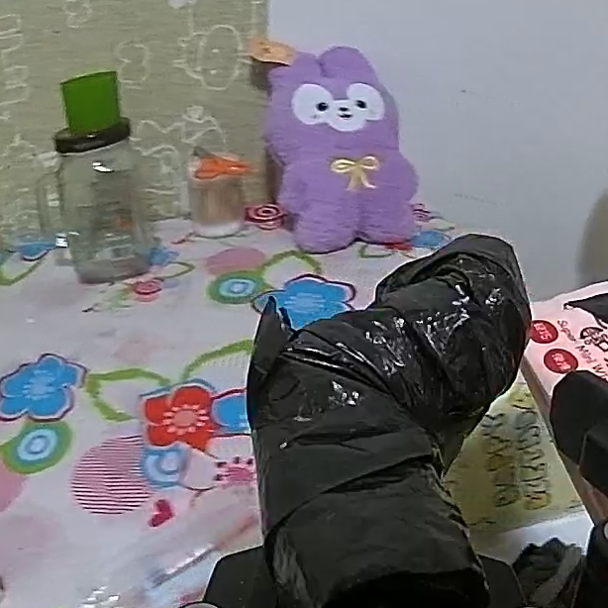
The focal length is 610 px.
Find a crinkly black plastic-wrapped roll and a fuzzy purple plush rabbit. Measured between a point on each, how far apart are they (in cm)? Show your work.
Crinkly black plastic-wrapped roll: at (381, 437), depth ≈ 8.5 cm
Fuzzy purple plush rabbit: at (346, 150), depth ≈ 54.9 cm
Offset in the image plane ≈ 19.6 cm
Depth offset = 54.9 - 8.5 = 46.4 cm
Straight-line distance = √(offset in the image plane² + depth offset²) = √(19.6² + 46.4²) = 50.4 cm
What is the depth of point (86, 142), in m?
0.46
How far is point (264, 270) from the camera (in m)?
0.54
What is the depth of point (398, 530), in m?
0.07
